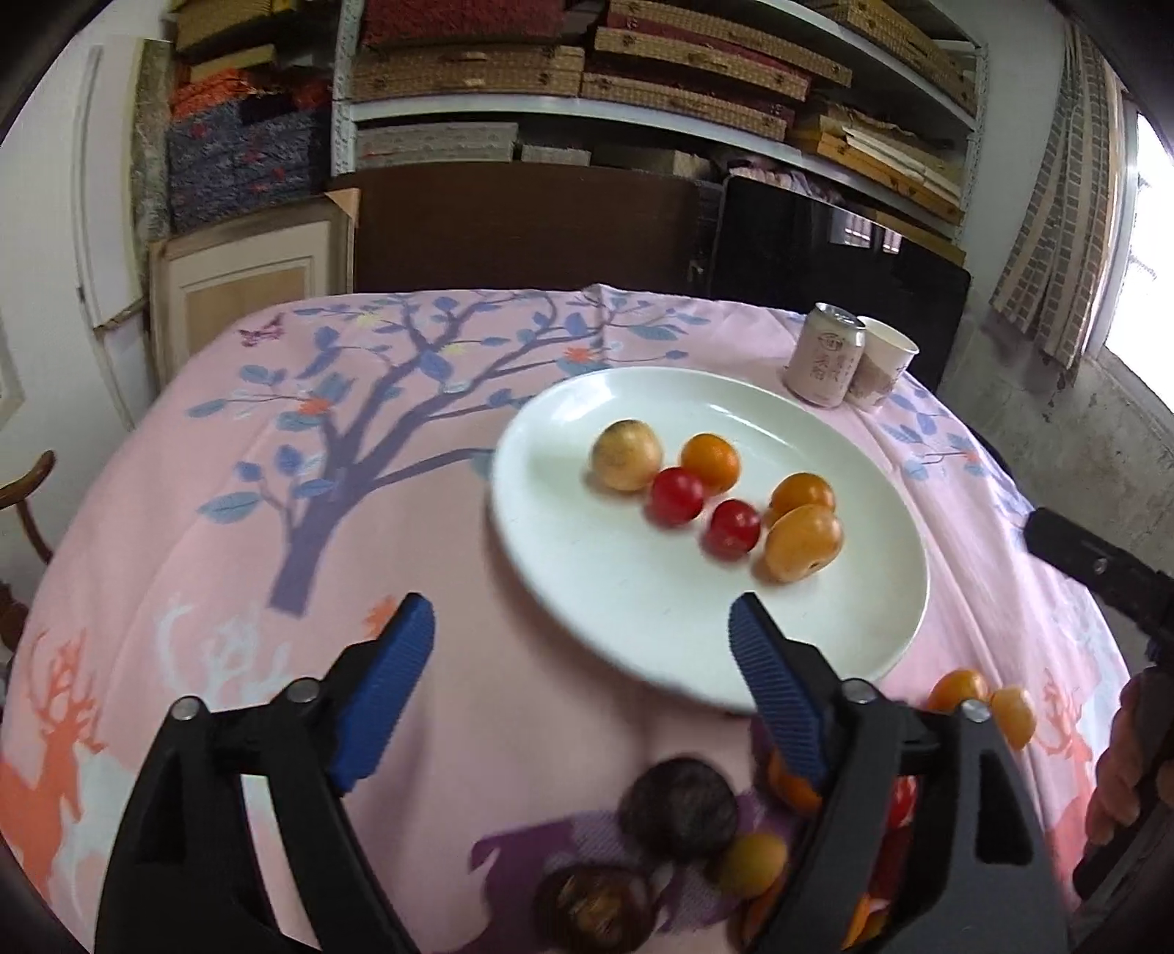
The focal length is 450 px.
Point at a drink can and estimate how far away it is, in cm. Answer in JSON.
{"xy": [825, 357], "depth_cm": 35.8}
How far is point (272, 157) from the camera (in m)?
0.725
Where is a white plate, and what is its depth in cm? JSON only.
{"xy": [866, 639], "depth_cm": 18.4}
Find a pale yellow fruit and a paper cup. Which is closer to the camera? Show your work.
Pale yellow fruit: at (626, 456), depth ≈ 23.5 cm
Paper cup: at (884, 362), depth ≈ 35.5 cm
Compare the depths: 23.5 < 35.5
Closer: pale yellow fruit
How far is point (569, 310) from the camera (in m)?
0.452
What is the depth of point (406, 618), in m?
0.100
